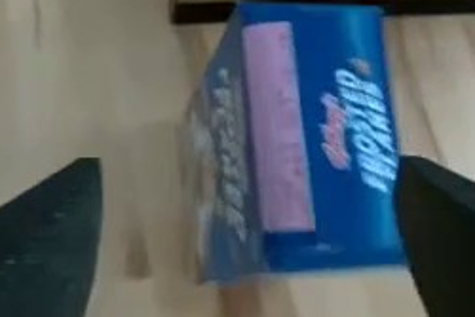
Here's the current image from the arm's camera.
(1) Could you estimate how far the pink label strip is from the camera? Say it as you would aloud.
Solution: sixteen centimetres
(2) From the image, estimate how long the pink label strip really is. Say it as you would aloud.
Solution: five centimetres
